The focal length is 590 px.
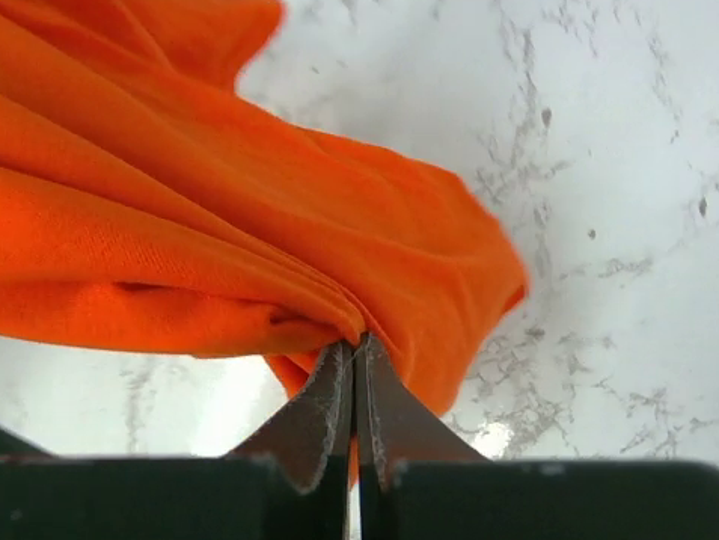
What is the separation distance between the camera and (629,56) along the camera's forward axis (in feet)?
1.45

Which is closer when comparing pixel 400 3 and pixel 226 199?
pixel 226 199

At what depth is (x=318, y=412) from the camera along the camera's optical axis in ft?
0.31

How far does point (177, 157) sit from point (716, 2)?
1.494 feet

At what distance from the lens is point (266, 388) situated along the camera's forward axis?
0.44m

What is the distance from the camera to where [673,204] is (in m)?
0.42

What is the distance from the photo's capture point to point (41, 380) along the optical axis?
1.521ft

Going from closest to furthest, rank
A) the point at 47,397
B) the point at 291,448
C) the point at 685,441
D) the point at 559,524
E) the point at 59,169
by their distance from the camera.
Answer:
the point at 559,524, the point at 291,448, the point at 59,169, the point at 685,441, the point at 47,397

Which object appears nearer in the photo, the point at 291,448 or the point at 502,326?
the point at 291,448

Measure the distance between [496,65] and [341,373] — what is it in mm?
398

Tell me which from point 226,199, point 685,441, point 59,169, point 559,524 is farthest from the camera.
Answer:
point 685,441

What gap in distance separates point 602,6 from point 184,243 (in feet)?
1.42

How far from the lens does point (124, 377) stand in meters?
0.46

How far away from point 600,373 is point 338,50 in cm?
31.7

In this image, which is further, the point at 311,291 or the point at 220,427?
the point at 220,427

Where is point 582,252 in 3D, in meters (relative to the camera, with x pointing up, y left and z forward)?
(0.013, -0.162, 0.425)

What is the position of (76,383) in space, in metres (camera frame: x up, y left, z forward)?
(-0.089, 0.221, 0.459)

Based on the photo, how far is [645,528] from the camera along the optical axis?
32 millimetres

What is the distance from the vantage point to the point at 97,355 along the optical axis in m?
0.46

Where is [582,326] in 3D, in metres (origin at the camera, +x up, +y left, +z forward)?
(-0.040, -0.159, 0.416)

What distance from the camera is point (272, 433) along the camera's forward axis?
0.09 meters

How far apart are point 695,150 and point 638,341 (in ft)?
0.48

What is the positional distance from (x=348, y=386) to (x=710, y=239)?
0.40 m
